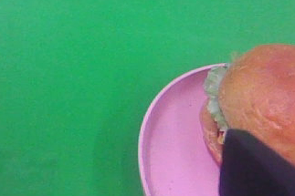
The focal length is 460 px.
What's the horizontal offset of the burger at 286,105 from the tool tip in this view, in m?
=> right 0.130
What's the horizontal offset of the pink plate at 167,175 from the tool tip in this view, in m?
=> right 0.063
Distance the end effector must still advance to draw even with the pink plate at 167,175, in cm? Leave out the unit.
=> 20.1
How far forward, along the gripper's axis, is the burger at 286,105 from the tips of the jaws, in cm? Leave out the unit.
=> 16.5
